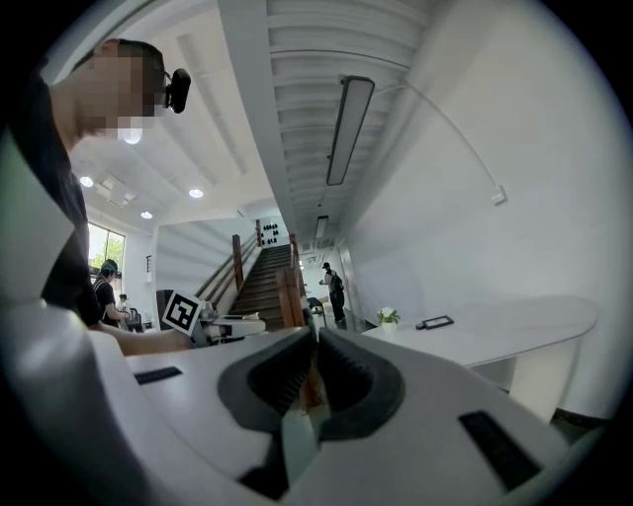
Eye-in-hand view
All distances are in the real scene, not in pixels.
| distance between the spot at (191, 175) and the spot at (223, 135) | 198 centimeters |
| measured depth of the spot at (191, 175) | 365 centimeters |
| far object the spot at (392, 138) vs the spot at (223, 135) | The spot at (223, 135) |
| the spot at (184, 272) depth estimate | 164 centimeters |
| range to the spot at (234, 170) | 418 centimeters |
